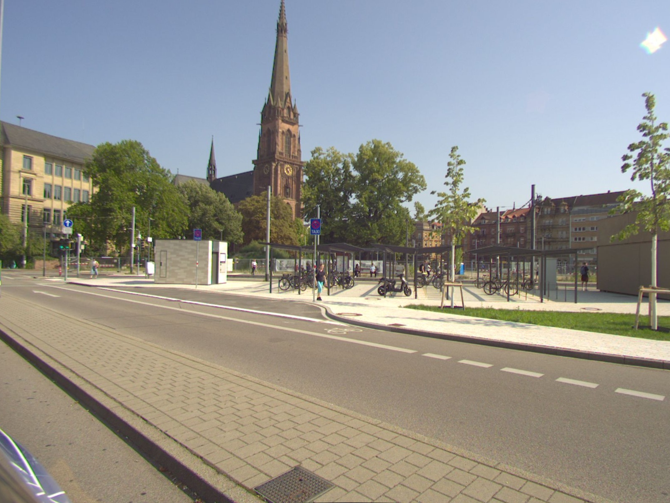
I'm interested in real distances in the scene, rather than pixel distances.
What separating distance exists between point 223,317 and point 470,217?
9.41m

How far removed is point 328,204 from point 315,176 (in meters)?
5.99

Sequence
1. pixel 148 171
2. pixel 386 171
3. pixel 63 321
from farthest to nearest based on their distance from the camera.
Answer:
1. pixel 148 171
2. pixel 386 171
3. pixel 63 321

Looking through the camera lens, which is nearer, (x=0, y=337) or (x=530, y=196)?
(x=0, y=337)

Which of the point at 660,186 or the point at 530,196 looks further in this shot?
the point at 530,196

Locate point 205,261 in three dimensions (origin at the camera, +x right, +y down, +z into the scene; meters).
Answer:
(-8.16, 0.62, 26.91)

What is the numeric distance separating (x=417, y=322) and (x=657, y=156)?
729 centimetres

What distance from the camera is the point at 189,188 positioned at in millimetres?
78668

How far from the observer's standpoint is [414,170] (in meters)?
61.9

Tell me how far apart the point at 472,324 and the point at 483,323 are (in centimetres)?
40

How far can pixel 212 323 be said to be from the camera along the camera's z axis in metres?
10.5

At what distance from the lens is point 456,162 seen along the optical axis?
50.7ft

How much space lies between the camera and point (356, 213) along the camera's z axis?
66047 mm

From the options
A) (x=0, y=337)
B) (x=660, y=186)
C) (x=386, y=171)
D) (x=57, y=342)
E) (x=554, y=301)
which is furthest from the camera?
(x=386, y=171)

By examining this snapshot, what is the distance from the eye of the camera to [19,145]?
73988 mm

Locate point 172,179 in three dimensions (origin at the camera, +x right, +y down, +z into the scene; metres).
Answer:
(-27.98, -12.06, 73.40)

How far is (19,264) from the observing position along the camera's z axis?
6293cm

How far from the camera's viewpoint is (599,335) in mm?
9128

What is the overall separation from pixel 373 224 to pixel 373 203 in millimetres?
3826

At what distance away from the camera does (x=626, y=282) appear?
23.3 m

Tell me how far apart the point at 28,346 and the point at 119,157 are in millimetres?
69352

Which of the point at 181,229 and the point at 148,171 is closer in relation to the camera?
the point at 148,171

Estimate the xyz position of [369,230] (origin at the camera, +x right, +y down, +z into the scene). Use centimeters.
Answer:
(530, -312, 6409)
